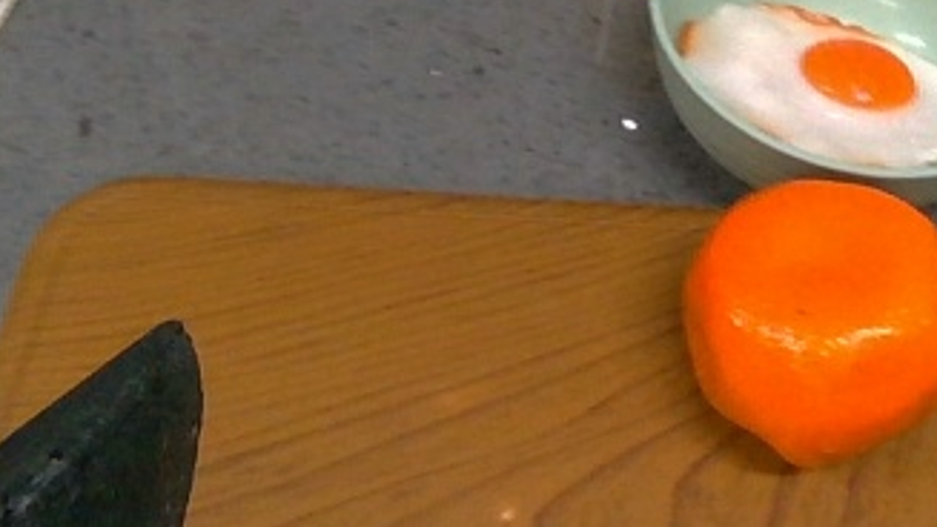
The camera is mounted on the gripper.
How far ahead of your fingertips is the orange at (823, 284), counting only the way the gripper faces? Estimated 16.0 cm.
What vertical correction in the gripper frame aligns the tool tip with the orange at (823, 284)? You'd move 10.8 cm down.
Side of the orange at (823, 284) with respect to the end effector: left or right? Right, as far as I can tell.
